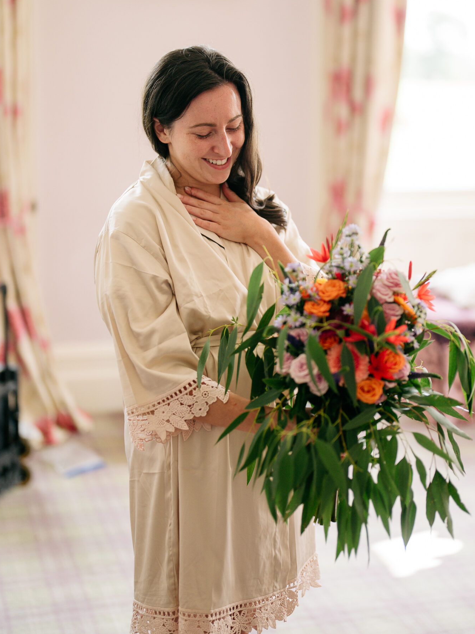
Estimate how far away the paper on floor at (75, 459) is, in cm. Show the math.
Opposite edges: (38, 453), (105, 465)
Real span ~ 29.2 cm
Span in the image = sqrt((105 - 38)**2 + (465 - 453)**2) = 68 px
Focal length ~ 810 px
Depth = focal length * real span / span in the image = 810 * 29.2 / 68 = 347.8 cm
